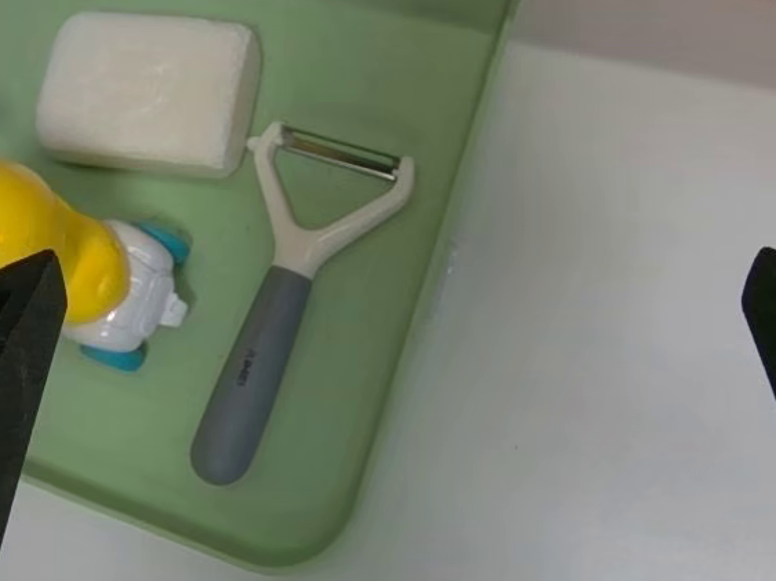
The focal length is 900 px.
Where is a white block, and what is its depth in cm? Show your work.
Position in the image: (155, 75)
Edges: (45, 81), (253, 102)
Apparent size = sqrt((253 - 45)**2 + (102 - 81)**2) = 209 px
True size ~ 8.7 cm
Distance = focal length * true size / apparent size = 900 * 8.7 / 209 = 37.5 cm
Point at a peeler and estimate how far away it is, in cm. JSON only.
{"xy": [235, 423], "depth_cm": 33.1}
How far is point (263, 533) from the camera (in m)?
0.343
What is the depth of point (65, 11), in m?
0.401
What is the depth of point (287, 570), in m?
0.340
